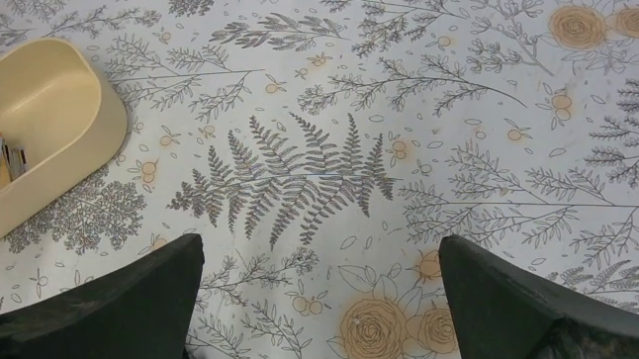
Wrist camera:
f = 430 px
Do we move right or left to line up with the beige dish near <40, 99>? Left.
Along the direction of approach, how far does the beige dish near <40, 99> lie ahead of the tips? 19.0 centimetres.
